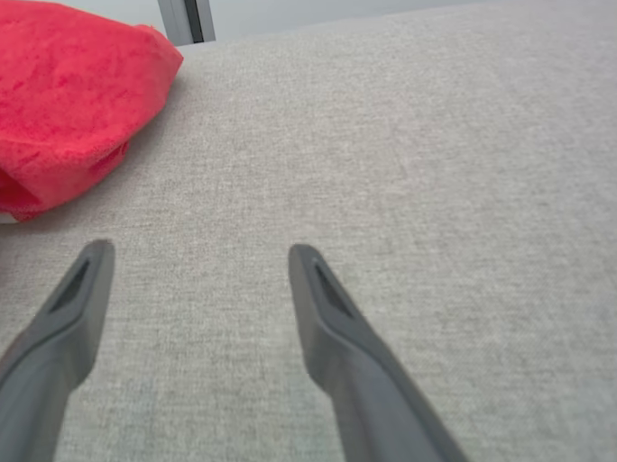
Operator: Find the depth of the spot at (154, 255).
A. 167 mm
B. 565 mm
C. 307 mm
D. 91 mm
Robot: A
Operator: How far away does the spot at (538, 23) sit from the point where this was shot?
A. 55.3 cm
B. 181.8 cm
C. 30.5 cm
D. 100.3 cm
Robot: C
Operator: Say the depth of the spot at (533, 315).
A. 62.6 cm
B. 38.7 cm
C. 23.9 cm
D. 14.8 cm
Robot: D
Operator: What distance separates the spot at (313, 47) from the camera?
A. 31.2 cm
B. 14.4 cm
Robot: A
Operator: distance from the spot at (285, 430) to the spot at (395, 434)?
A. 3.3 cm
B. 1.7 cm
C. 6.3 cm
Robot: C
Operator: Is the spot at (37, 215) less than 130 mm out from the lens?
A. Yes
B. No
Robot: B
